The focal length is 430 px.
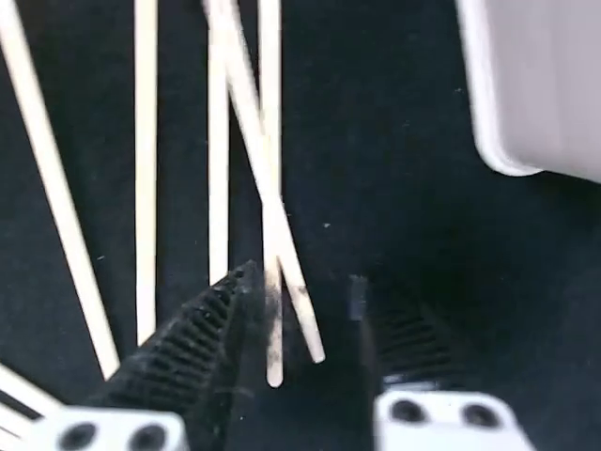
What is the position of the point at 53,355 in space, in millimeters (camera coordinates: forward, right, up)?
(142, -80, -45)

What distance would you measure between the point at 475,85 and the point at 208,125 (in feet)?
0.279

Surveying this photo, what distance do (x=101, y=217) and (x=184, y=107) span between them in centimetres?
4.3

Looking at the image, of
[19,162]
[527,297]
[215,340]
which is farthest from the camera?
[527,297]

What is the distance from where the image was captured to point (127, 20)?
4.76 inches

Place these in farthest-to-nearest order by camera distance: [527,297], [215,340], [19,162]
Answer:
[527,297]
[19,162]
[215,340]

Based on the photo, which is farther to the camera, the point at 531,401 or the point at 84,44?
the point at 531,401

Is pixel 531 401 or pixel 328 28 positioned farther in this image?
pixel 531 401

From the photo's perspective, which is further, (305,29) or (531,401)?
(531,401)

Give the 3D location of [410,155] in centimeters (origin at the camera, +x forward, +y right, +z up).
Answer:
(14.0, 3.8, 2.1)

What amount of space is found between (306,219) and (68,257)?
76mm

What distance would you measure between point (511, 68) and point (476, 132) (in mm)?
23

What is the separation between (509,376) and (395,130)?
0.109 m

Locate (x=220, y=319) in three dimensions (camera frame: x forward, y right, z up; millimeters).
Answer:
(106, -19, -25)

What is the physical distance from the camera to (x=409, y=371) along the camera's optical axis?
8.6 cm

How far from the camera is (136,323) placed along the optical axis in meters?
0.143

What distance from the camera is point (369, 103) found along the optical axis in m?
0.135

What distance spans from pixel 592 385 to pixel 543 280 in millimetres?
57

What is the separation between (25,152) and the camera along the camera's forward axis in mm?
126

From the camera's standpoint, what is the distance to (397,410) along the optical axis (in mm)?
76

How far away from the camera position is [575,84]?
103 mm

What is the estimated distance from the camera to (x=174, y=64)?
0.411 feet

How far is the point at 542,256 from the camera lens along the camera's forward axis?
0.157 meters
